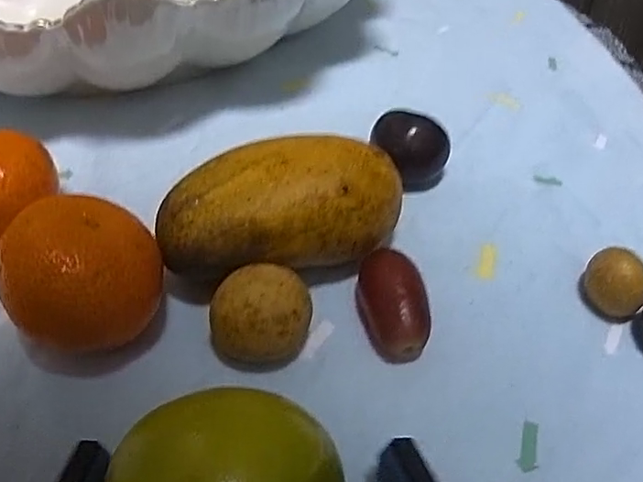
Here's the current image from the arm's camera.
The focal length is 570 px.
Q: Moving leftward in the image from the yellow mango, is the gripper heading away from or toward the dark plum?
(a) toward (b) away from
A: b
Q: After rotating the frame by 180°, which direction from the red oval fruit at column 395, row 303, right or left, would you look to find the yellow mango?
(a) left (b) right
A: b
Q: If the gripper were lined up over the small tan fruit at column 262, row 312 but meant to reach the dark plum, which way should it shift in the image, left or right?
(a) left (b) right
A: b
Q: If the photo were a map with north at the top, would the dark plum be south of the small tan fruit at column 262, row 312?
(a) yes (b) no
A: b
